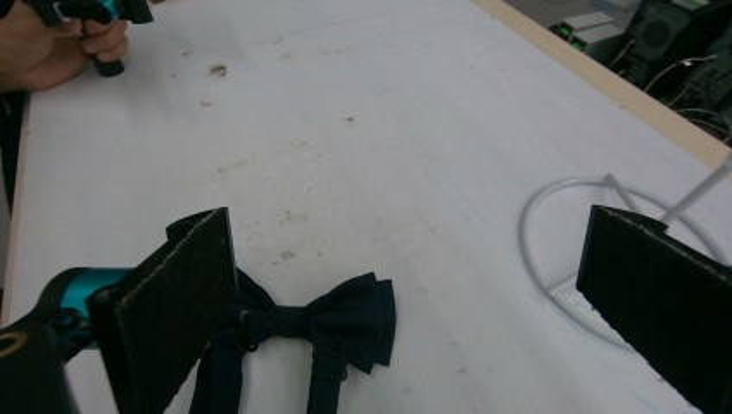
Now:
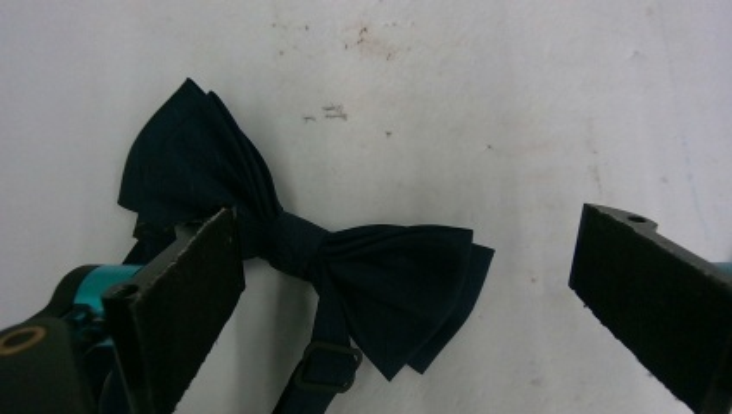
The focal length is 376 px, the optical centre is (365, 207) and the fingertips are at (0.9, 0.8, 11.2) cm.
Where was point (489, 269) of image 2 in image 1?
[394, 290]
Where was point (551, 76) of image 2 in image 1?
[389, 197]
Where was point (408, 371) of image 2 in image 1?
[379, 367]
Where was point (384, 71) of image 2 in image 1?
[305, 227]
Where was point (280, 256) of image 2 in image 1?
[284, 331]
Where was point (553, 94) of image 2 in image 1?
[393, 204]
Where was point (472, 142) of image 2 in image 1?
[364, 241]
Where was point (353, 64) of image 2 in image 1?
[288, 230]
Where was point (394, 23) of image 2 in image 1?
[302, 204]
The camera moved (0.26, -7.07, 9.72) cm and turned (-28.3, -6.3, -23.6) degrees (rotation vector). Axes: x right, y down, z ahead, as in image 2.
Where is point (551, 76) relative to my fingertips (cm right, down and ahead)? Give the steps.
Same point in image 1: (389, 197)
Lens distortion: small
Corrected for the turn = (389, 197) rotated by (28.3, 6.3, 23.6) degrees = (482, 18)
Parallax in x = 482 - 551 = -69 px
Pixels from centre = 482 - 365 = 117 px
Depth = (focal length * move right - pixels from centre * move ahead) / parallax = (376 * 0.26 - 117 * 9.72) / (-69) = (97.76 - 1137.24) / (-69) = -1039.48 / (-69) = 15.1 cm
Right of the camera = (x - centre x) * depth / focal length = (551 - 365) * 15.1 / 376 = 7.5 cm
Down from the camera = (y - centre y) * depth / focal length = (76 - 207) * 15.1 / 376 = -5.3 cm
From the fingertips = (right, down, depth) - fingertips = (7.5, -5.3, 15.1) - (0.9, 0.8, 11.2) = (6.6, -6.1, 3.9) cm
Between the fingers? no
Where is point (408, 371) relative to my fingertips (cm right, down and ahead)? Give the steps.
Same point in image 1: (379, 367)
Lens distortion: small
Corrected for the turn = (379, 367) rotated by (28.3, 6.3, 23.6) degrees = (394, 179)
Parallax in y = 179 - 371 = -192 px
Pixels from centre = 179 - 207 = -28 px
Depth = (focal length * move down - pixels from centre * move ahead) / parallax = (376 * (-7.07) - (-28) * 9.72) / (-192) = (-2658.32 - (-272.16)) / (-192) = -2386.16 / (-192) = 12.4 cm
Right of the camera = (x - centre x) * depth / focal length = (408 - 365) * 12.4 / 376 = 1.4 cm
Down from the camera = (y - centre y) * depth / focal length = (371 - 207) * 12.4 / 376 = 5.4 cm
From the fingertips = (right, down, depth) - fingertips = (1.4, 5.4, 12.4) - (0.9, 0.8, 11.2) = (0.5, 4.6, 1.2) cm
Between the fingers? no
